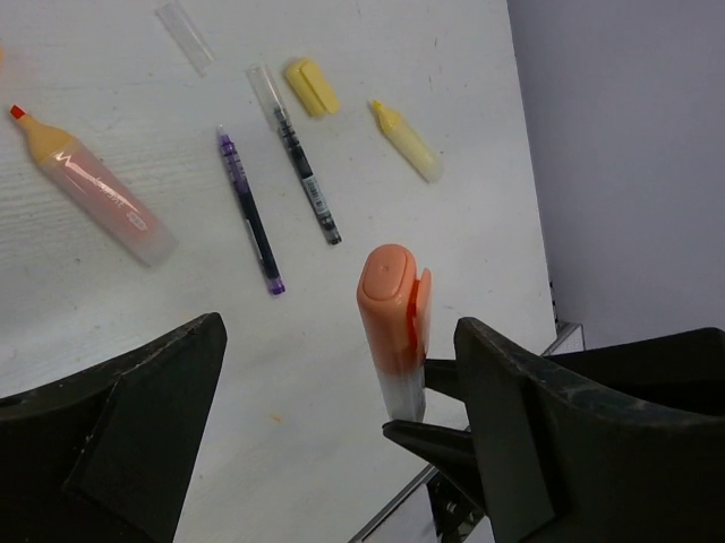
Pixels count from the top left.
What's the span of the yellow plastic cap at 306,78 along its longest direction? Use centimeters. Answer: 4.3 centimeters, roughly.
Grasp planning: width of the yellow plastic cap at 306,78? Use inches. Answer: I'd put it at 1.0 inches.
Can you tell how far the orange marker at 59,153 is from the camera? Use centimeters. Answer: 22.7 centimeters.
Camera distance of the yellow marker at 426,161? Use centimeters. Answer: About 42.2 centimeters from the camera.
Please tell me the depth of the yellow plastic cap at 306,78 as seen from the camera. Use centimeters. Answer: Roughly 32.4 centimeters from the viewpoint.
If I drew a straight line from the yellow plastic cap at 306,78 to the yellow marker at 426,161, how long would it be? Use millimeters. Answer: approx 147 millimeters
